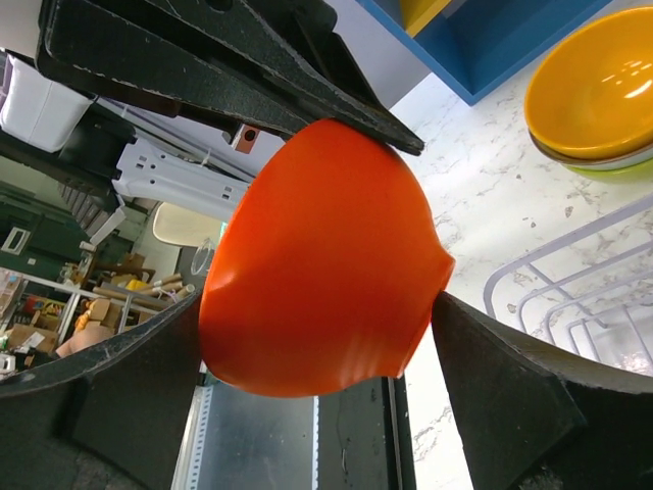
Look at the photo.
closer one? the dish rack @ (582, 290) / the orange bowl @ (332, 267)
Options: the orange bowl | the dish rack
the orange bowl
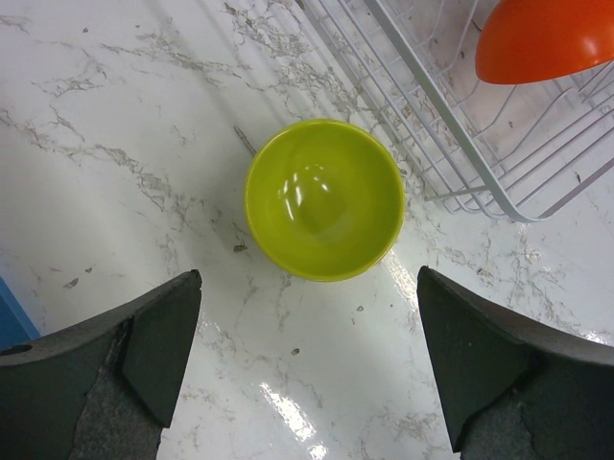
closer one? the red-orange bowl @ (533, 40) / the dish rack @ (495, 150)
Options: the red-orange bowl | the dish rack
the red-orange bowl
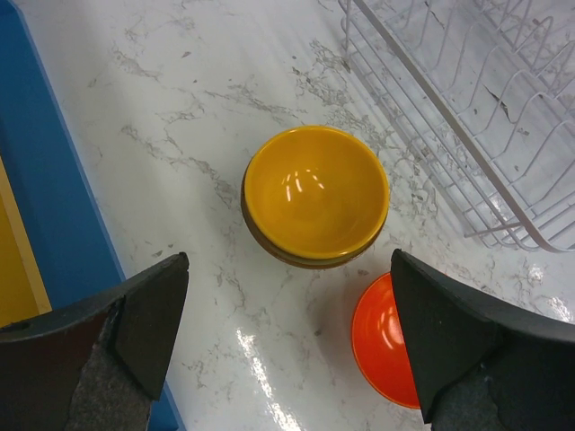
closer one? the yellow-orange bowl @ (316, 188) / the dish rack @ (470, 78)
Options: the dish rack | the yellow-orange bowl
the yellow-orange bowl
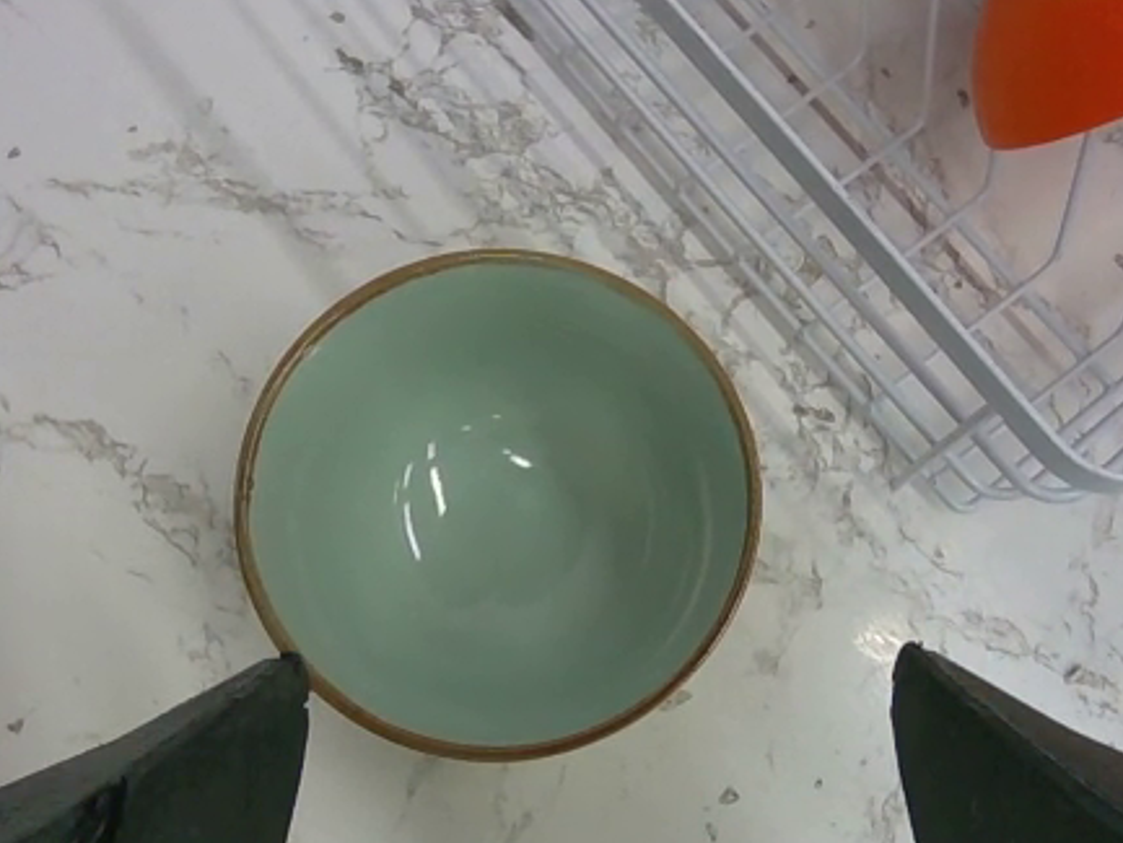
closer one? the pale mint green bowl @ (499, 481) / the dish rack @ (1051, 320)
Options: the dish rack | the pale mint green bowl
the pale mint green bowl
